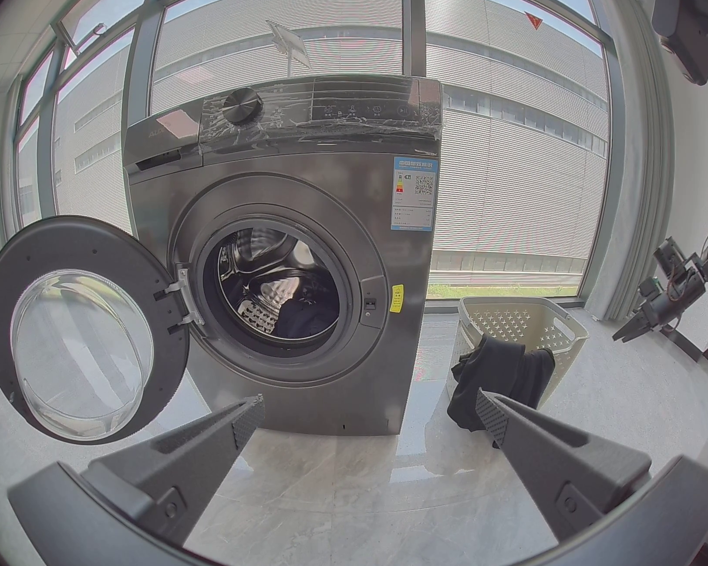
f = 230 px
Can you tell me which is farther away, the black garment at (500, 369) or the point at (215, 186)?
The black garment at (500, 369).
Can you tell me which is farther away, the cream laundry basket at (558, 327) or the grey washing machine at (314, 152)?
The cream laundry basket.
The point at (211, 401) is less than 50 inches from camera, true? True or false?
True.
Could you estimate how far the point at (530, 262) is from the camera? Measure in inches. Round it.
47 inches.
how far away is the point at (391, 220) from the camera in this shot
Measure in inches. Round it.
13 inches.
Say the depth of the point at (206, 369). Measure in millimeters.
500 millimeters.
